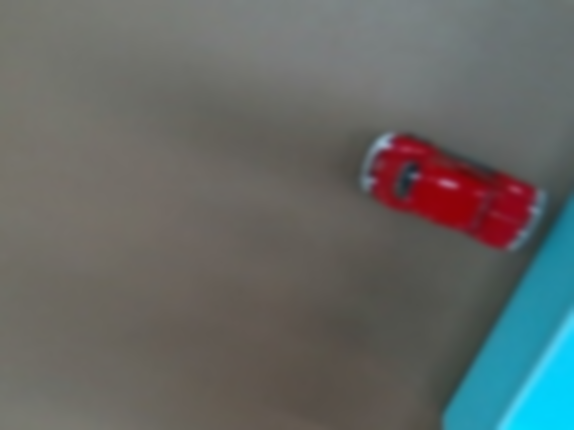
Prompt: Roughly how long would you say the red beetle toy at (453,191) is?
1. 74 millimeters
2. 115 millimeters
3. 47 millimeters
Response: 2

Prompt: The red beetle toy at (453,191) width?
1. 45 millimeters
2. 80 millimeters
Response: 1

